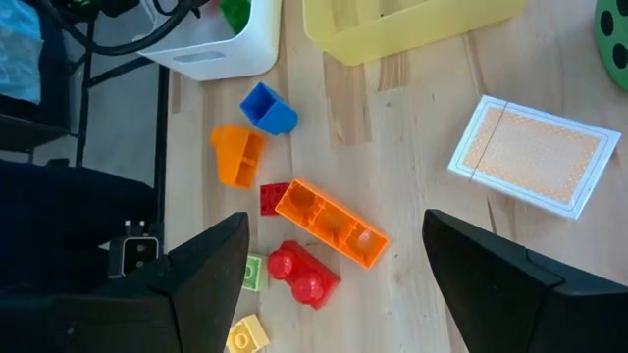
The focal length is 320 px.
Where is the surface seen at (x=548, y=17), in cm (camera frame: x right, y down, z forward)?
(19.3, -12.9, 25.9)

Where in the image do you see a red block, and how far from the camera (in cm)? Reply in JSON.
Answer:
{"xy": [302, 273], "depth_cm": 28.0}

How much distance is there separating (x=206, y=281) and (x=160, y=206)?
378 mm

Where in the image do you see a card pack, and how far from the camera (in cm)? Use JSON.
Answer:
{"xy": [535, 154], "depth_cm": 23.1}

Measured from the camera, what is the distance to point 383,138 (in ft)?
0.99

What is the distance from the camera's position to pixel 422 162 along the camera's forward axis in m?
0.28

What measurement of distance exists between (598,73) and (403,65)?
147mm

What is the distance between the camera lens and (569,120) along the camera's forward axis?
0.738 feet

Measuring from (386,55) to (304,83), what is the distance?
0.295ft

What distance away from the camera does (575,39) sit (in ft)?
0.81

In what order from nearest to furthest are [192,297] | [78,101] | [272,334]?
[192,297]
[272,334]
[78,101]

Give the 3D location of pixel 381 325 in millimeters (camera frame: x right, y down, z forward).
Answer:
(59, 130, 275)

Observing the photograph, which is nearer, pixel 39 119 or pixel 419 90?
pixel 419 90

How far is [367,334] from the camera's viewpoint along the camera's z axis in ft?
0.91

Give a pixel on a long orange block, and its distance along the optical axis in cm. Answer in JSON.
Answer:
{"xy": [333, 223], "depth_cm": 27.6}

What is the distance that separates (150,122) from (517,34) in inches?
71.40

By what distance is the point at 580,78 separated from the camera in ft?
0.80

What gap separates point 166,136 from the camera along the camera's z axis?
0.43m

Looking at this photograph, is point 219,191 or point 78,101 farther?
point 78,101

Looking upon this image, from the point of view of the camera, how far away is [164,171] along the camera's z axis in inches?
16.45
